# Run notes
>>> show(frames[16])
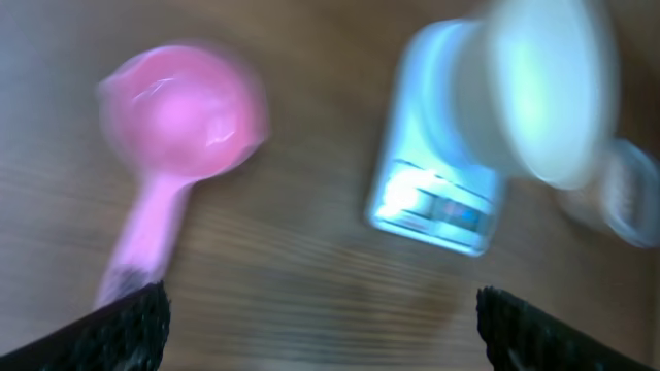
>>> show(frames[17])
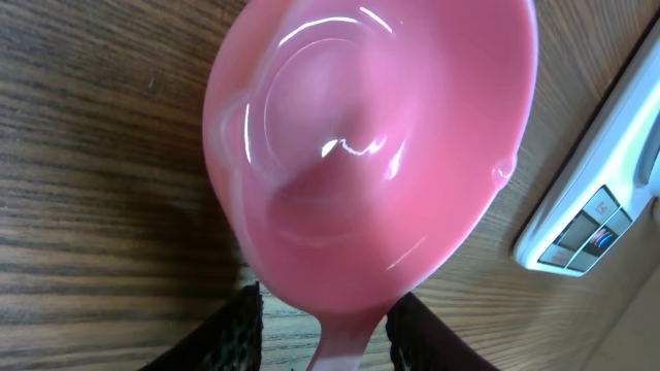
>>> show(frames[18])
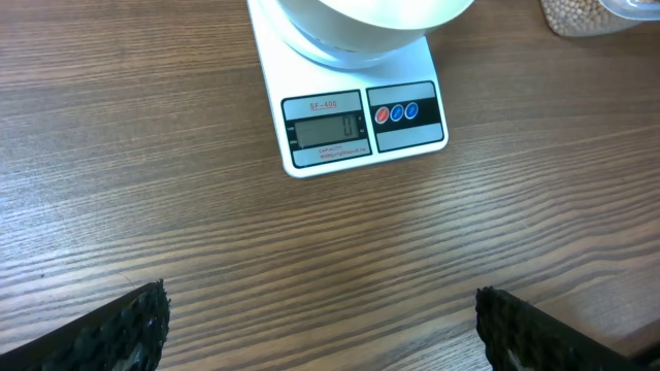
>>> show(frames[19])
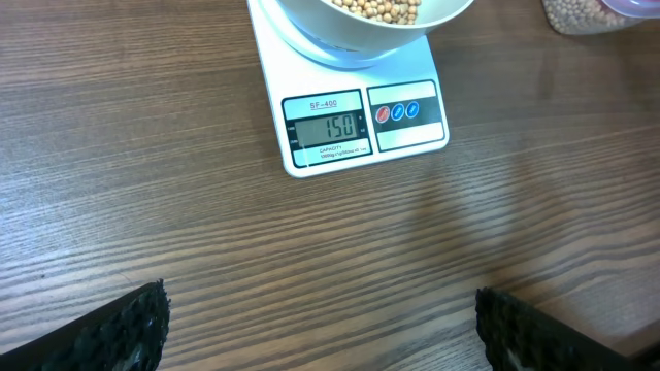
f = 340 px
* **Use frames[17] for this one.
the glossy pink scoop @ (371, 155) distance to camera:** 93 mm
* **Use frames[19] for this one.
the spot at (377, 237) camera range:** 282 mm
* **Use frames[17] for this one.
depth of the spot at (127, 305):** 81 mm
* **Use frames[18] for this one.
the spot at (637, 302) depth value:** 351 mm
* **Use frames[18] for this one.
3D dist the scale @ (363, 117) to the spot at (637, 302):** 356 mm
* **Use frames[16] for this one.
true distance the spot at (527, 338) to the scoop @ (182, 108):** 204 mm
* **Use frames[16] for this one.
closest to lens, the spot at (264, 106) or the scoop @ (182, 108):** The scoop @ (182, 108)
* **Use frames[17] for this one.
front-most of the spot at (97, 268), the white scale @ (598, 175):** The spot at (97, 268)
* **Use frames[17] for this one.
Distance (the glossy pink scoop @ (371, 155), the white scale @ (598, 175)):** 156 mm
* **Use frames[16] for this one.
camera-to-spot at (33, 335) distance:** 174 mm
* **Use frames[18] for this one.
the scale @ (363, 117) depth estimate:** 277 mm
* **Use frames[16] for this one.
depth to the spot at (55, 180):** 178 mm
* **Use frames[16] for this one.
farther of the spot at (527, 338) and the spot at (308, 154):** The spot at (308, 154)
